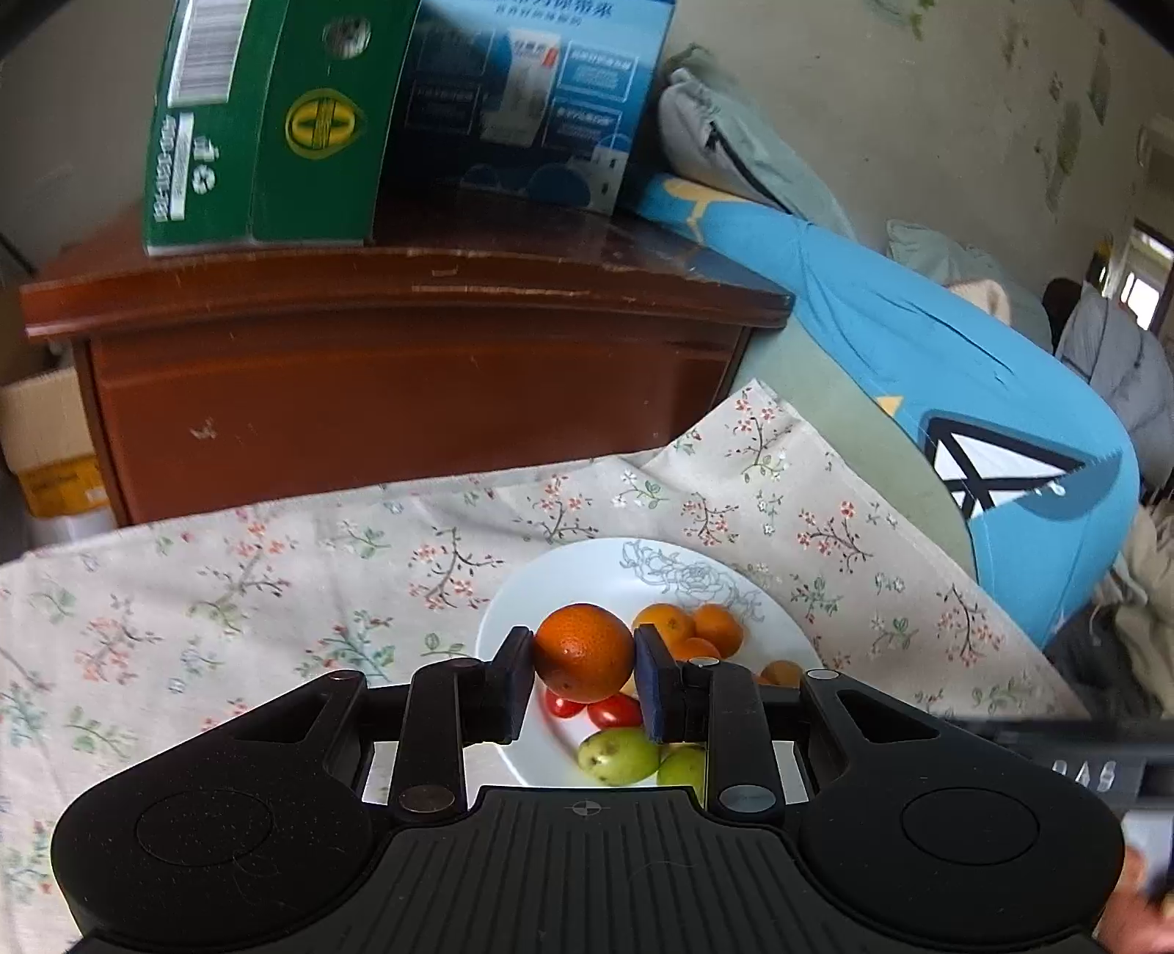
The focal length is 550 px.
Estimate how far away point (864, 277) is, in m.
0.330
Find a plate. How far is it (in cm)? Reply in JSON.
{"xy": [617, 574], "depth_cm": 33.3}
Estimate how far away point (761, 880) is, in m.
0.046
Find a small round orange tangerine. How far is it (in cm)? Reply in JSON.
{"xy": [585, 650], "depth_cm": 14.0}
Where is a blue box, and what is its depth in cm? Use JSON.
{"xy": [519, 97], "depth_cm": 39.5}
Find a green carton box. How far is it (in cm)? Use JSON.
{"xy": [275, 97], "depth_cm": 15.2}
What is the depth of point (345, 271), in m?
0.219
